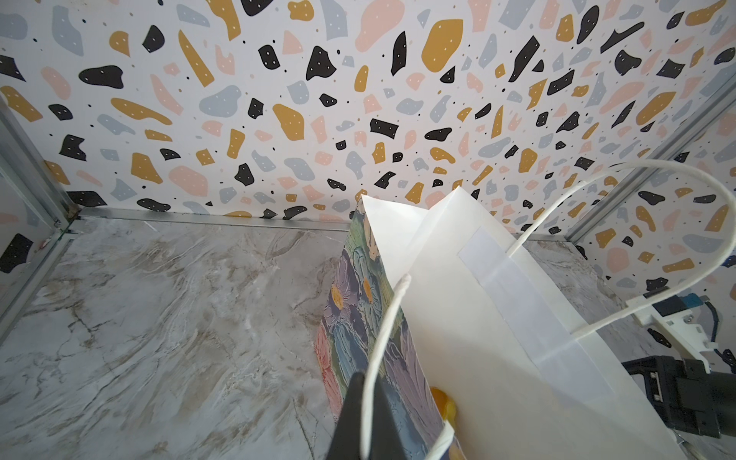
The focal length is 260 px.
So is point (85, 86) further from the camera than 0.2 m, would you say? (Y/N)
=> Y
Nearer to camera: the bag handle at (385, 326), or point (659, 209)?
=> bag handle at (385, 326)
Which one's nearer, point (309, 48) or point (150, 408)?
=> point (150, 408)
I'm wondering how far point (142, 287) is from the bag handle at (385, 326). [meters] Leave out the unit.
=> 0.434
